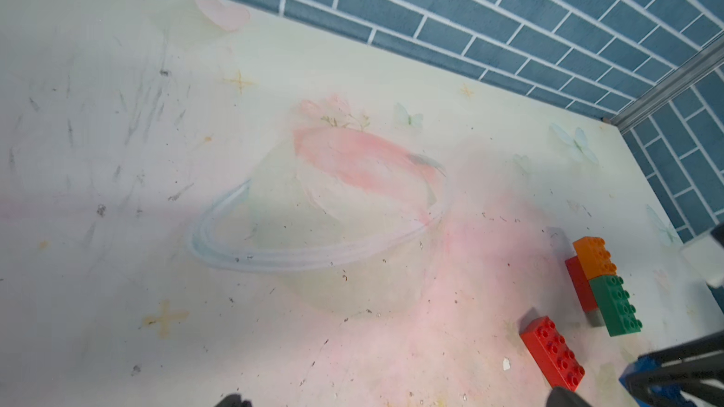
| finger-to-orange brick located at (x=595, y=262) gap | 36.8 cm |
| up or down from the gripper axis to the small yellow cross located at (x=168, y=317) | Down |
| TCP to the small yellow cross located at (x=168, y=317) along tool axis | 9.3 cm |
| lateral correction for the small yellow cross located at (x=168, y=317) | Left |
